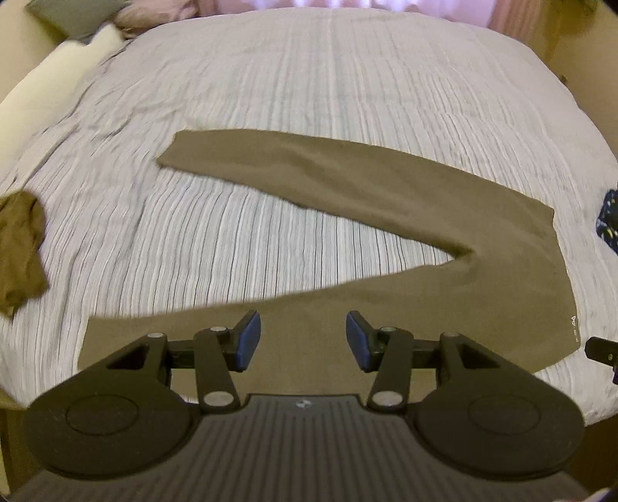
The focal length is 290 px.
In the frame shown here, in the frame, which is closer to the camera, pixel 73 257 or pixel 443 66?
pixel 73 257

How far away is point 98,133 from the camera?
1.906ft

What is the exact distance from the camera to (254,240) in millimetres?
427

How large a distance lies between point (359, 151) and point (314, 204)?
0.464ft

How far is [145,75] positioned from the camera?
2.301ft

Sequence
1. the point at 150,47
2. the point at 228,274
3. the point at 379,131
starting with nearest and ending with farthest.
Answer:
the point at 228,274
the point at 379,131
the point at 150,47

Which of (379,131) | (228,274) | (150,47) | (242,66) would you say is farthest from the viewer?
(150,47)

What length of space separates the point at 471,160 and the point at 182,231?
0.551m

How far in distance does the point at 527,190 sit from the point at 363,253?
15.46 inches

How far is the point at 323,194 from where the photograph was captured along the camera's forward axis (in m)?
0.452

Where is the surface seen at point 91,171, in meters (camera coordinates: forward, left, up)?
(0.516, 0.488, 0.191)

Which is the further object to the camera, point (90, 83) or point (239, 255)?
point (90, 83)

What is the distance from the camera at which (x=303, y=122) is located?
534 mm

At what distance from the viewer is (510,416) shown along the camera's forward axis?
0.150 feet

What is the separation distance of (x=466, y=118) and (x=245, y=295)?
0.604 m

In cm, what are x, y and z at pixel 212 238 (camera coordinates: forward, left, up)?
(43.1, 14.0, 2.3)

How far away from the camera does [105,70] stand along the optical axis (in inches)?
31.10

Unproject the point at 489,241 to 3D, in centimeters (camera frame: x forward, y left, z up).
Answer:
(40.1, -30.3, 2.1)

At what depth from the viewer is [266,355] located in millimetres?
351

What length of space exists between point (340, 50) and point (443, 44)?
395 millimetres

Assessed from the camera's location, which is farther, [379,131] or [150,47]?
[150,47]

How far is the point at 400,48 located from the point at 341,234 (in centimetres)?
69.6

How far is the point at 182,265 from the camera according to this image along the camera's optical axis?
0.416 meters
